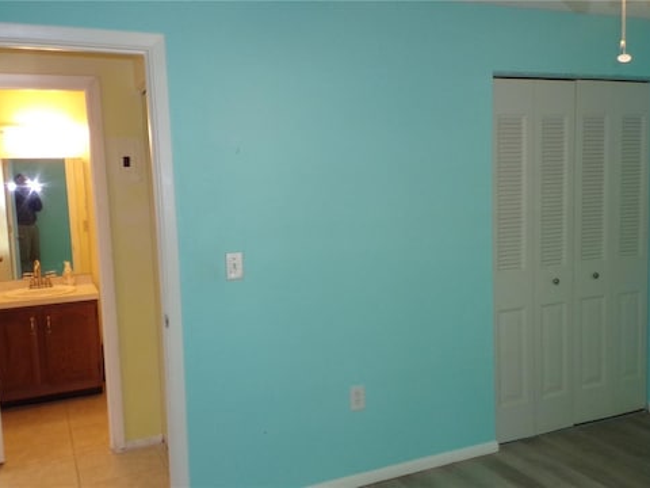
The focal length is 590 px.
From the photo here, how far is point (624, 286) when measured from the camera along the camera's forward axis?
356 centimetres

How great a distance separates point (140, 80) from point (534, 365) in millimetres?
2719

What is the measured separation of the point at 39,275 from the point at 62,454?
154 cm

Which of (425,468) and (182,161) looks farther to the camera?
(425,468)

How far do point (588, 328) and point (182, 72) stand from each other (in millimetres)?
2663

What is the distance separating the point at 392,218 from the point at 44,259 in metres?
2.92

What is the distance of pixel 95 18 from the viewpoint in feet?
7.42

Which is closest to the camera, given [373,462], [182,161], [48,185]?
[182,161]

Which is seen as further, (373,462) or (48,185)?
(48,185)

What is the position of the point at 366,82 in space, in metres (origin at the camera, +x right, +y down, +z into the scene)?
(0.19, -0.74, 2.72)

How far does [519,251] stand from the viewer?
321cm

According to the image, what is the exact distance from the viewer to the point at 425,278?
2.94 meters

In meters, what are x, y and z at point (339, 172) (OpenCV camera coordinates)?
(0.06, -0.32, 2.70)

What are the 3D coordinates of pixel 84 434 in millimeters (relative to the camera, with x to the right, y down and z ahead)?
(-1497, 1185, 3681)

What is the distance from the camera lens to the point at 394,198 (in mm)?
2832

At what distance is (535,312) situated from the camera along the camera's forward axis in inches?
130

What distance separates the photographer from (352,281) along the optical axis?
2.78 m

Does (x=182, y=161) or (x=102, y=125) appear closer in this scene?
(x=182, y=161)

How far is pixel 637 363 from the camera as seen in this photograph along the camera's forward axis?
3.64 meters

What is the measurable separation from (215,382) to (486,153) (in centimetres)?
174

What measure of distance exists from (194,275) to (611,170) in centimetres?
246

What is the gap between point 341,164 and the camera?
2.70 meters

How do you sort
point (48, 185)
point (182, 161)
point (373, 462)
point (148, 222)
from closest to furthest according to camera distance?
point (182, 161)
point (373, 462)
point (148, 222)
point (48, 185)
